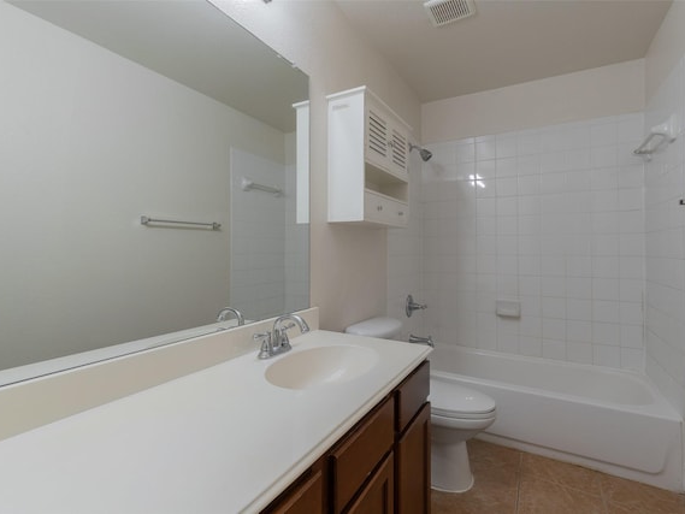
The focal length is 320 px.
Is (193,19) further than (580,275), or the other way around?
(580,275)

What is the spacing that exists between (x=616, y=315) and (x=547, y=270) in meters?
0.50

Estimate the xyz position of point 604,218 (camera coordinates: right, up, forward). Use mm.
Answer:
(1781, 261, 2160)

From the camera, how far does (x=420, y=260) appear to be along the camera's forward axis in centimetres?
277

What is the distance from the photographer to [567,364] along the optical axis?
2.24 metres

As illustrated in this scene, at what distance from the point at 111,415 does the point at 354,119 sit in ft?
4.50

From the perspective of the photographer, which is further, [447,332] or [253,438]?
[447,332]

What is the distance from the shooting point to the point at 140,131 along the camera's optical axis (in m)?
0.86

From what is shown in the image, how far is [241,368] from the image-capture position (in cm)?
98

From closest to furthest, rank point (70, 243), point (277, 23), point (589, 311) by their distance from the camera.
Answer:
point (70, 243)
point (277, 23)
point (589, 311)

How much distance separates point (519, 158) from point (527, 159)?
0.19ft

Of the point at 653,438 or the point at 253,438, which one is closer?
the point at 253,438

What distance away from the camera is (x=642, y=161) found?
2.07 meters

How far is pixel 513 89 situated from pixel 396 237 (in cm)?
146

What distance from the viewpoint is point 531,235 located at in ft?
7.79

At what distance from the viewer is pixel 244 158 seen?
1.20m

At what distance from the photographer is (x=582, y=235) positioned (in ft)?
7.31

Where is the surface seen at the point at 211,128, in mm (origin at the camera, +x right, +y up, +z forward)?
(-425, 417, 1064)

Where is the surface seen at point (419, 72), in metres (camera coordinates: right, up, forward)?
(0.55, 1.30, 2.28)

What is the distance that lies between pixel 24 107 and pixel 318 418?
34.2 inches

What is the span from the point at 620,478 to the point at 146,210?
2435 mm

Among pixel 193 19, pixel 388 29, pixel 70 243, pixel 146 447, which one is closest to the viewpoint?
pixel 146 447

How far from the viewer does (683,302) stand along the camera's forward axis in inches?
60.5
